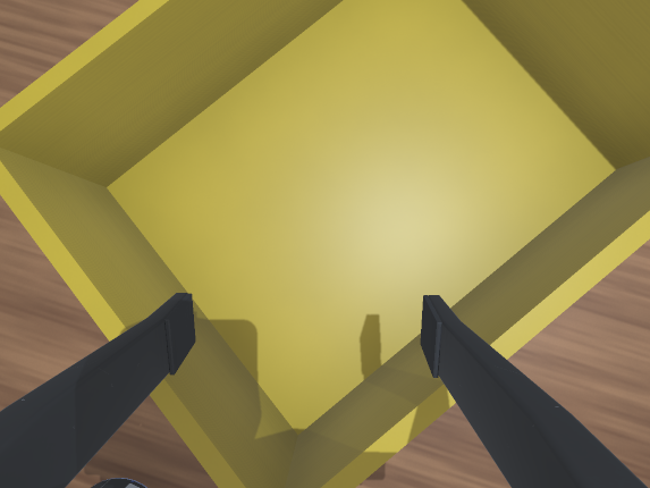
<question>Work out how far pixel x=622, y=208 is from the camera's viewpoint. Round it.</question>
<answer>It's 0.18 m away.</answer>
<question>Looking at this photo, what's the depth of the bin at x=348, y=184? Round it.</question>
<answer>Approximately 0.25 m.</answer>
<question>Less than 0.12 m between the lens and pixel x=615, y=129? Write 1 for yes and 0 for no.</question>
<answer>0</answer>
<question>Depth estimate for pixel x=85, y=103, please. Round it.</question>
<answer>I'd estimate 0.19 m.</answer>
